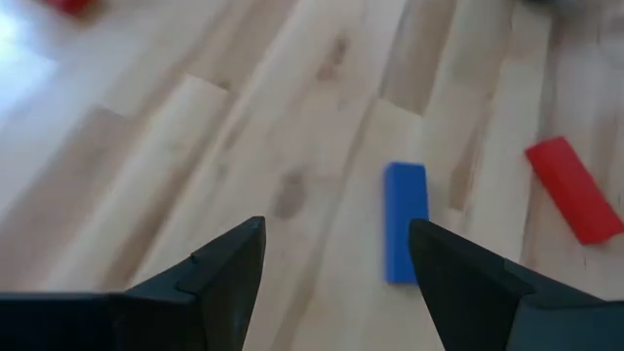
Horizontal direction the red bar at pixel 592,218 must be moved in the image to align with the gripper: left.
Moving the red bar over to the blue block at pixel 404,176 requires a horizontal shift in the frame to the left.
